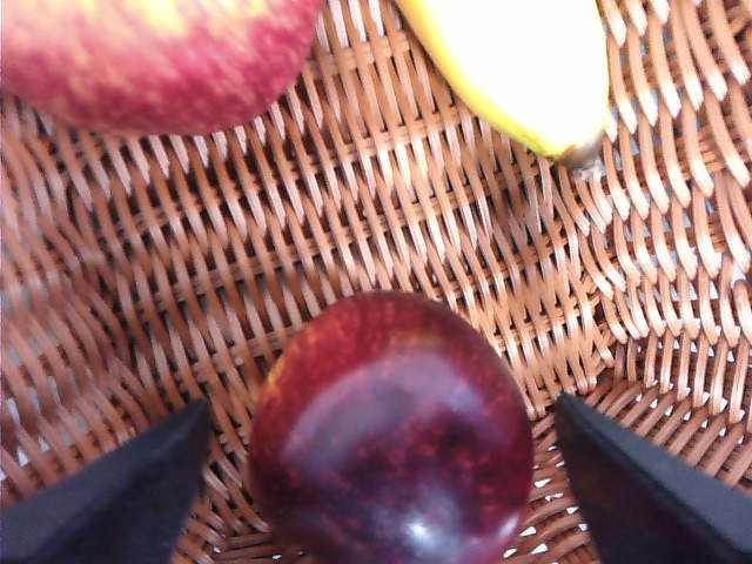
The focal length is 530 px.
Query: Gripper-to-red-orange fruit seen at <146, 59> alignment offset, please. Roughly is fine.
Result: left 0.04 meters, up 0.07 meters
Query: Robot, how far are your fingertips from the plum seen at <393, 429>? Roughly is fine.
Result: around 0.03 meters
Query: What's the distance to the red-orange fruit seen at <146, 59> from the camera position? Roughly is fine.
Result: around 0.09 meters
